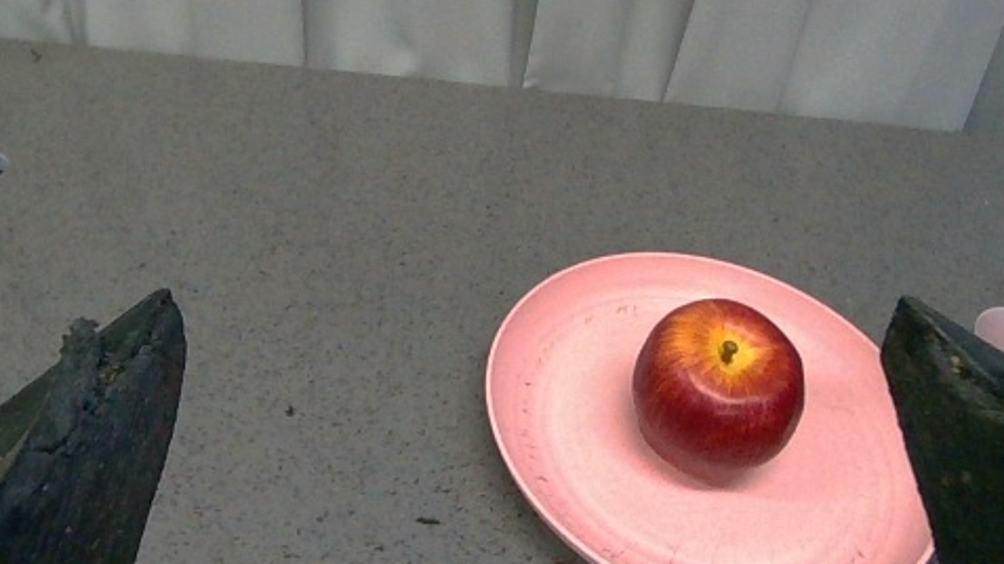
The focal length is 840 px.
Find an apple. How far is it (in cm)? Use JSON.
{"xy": [718, 377], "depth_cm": 38.1}
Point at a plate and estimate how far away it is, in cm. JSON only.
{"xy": [817, 535], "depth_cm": 39.1}
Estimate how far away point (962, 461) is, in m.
0.085
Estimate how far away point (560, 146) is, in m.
0.677
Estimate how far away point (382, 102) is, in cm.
72.1
